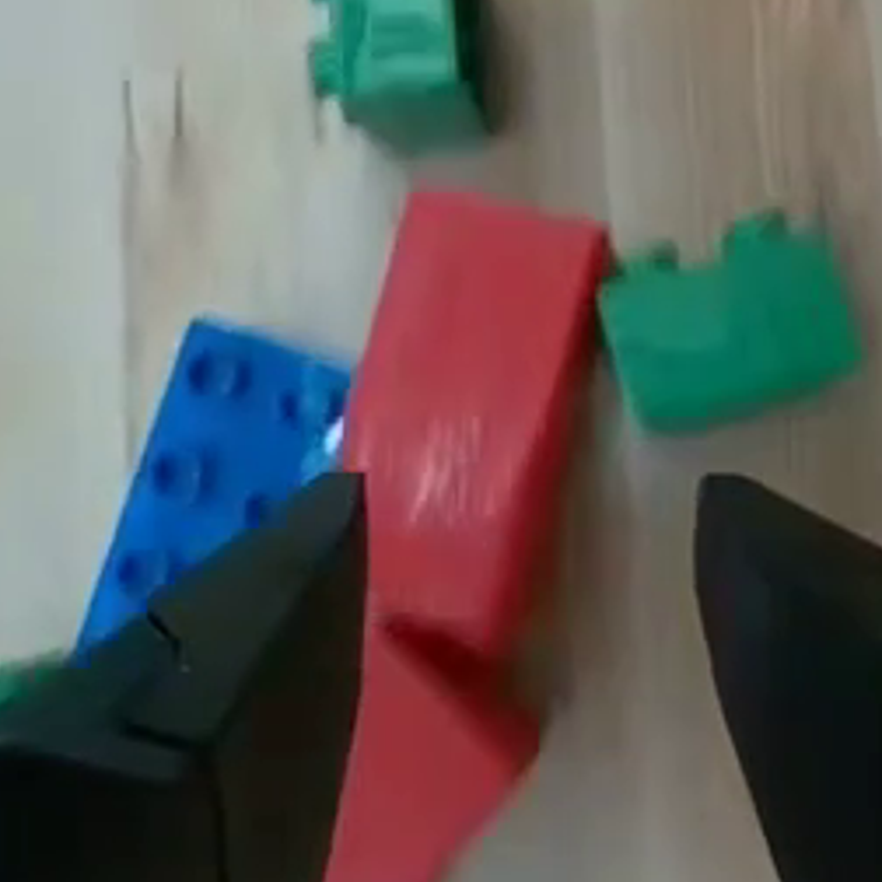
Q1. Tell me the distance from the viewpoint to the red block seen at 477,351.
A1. 6.3 in.

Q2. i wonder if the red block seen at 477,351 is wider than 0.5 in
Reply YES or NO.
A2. YES.

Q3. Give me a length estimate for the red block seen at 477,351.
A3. I'd guess 2.4 in.

